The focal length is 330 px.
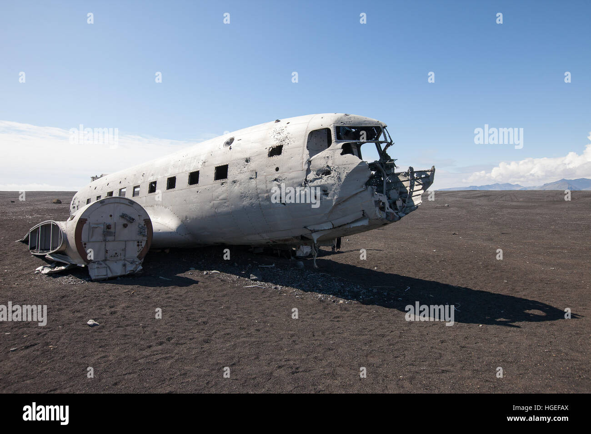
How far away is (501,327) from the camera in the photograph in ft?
29.6

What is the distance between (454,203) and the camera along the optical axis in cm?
5741

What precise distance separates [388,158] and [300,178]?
10.4ft

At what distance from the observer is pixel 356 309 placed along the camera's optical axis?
10.2 m

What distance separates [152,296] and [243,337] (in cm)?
390

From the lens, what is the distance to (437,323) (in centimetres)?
945

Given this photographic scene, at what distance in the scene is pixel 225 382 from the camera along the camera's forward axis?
5.91 meters

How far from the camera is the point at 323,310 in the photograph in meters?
10.1

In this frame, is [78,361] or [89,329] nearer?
[78,361]

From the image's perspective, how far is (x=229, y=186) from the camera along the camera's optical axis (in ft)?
39.4

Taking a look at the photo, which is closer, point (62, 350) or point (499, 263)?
point (62, 350)

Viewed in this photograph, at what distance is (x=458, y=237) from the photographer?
27359mm

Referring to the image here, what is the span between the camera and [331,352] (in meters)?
7.33

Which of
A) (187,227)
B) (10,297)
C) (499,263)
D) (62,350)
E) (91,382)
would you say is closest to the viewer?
(91,382)

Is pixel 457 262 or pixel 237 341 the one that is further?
pixel 457 262

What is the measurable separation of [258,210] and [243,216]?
74 centimetres

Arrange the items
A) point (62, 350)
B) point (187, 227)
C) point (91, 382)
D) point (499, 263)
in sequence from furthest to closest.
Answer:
point (499, 263)
point (187, 227)
point (62, 350)
point (91, 382)

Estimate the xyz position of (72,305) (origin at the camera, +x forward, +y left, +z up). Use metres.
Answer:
(9.04, 6.13, -2.42)

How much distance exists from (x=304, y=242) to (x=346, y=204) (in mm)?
2610

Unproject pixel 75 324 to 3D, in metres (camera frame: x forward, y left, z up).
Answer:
(7.93, 5.30, -2.59)

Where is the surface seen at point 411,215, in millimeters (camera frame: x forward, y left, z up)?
(43375, -15225, 150)

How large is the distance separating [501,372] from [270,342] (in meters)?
4.81

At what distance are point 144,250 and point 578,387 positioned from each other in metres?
12.6
